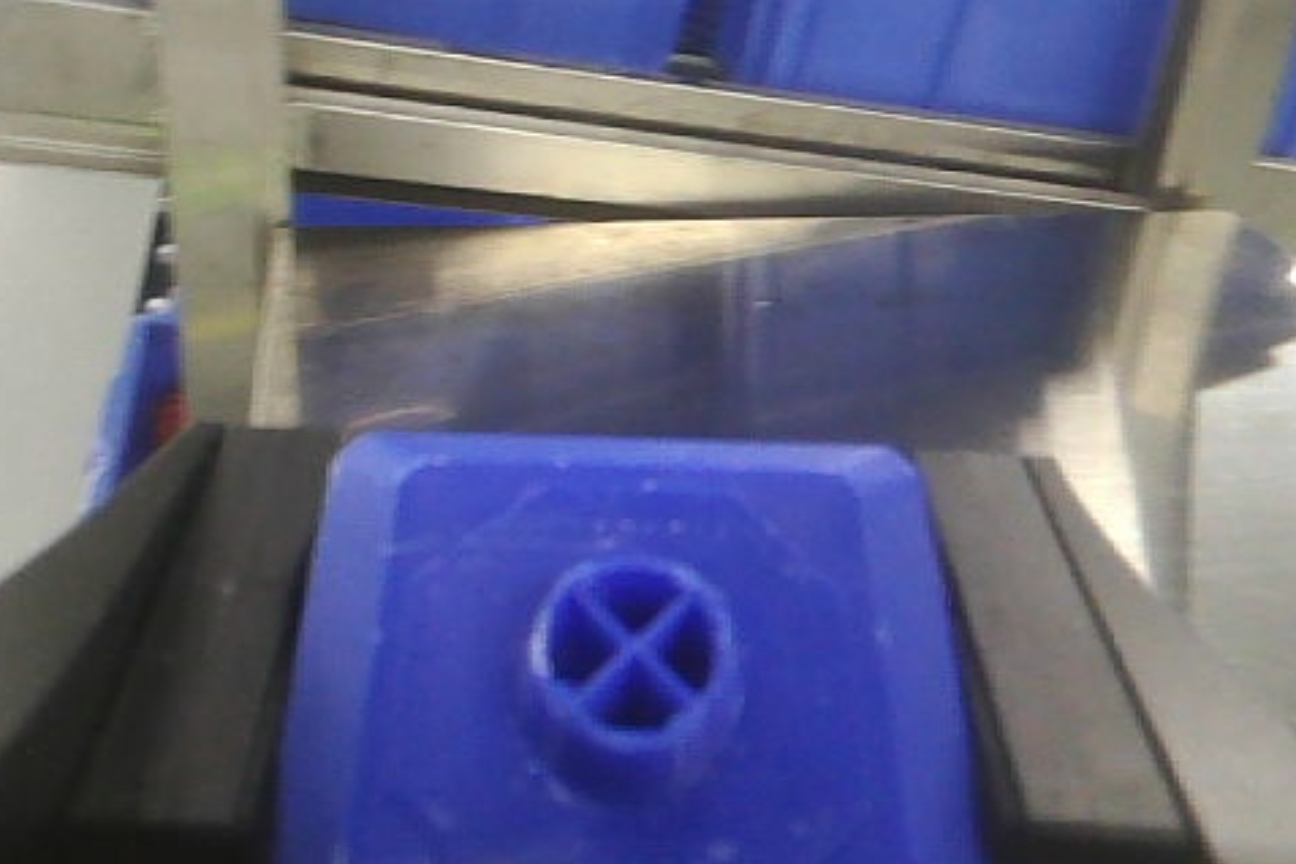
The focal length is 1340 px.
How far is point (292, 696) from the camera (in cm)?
8.4
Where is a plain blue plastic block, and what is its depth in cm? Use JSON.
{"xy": [642, 675], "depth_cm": 8.1}
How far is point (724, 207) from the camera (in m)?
0.82
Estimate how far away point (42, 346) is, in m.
1.98
